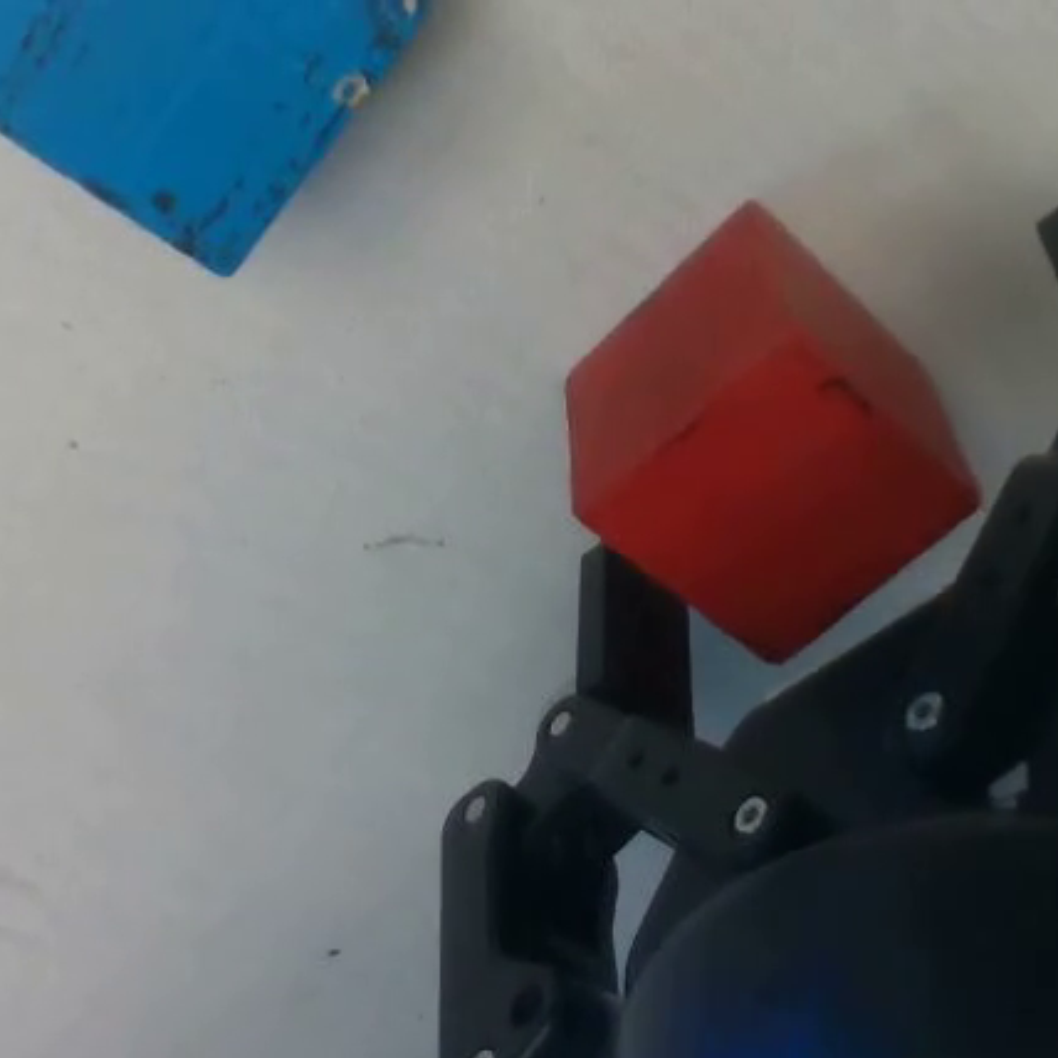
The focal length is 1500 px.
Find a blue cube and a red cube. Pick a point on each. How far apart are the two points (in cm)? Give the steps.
Blue cube: at (154, 112), depth ≈ 19.9 cm
Red cube: at (765, 426), depth ≈ 23.5 cm
Offset across the image ≈ 9.0 cm
Depth offset = 23.5 − 19.9 = 3.6 cm
Distance = √(offset across the image² + depth offset²) = √(9.0² + 3.6²) = 9.7 cm
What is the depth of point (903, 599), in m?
0.321
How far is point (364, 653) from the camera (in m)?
0.318
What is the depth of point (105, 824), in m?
0.340
